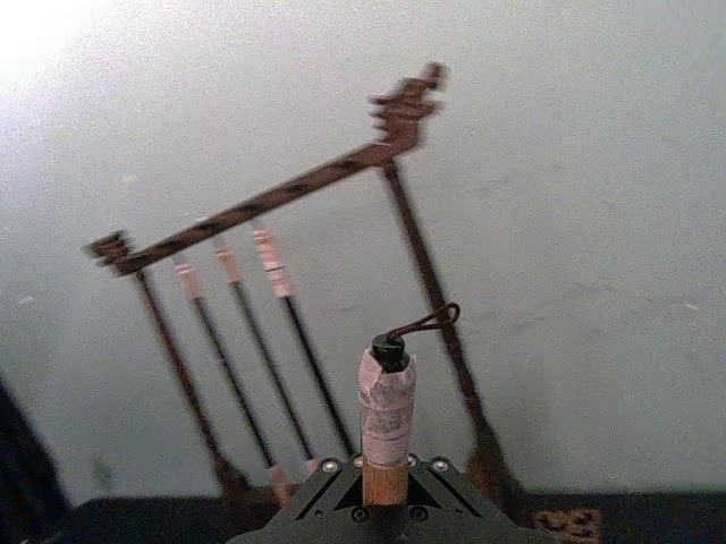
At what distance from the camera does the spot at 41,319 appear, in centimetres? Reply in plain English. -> The estimated depth of the spot at 41,319 from the camera is 71.7cm.
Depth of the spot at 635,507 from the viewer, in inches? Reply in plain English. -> The z-distance from the camera to the spot at 635,507 is 14.4in.
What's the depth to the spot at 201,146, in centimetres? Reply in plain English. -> The spot at 201,146 appears at a camera distance of 47.6cm.
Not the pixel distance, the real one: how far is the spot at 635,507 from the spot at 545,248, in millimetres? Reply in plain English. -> The Euclidean distance from the spot at 635,507 to the spot at 545,248 measures 228mm.
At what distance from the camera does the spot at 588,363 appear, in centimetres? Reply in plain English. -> Along the camera's viewing axis, the spot at 588,363 is 37.1cm out.
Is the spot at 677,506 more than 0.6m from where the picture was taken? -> No
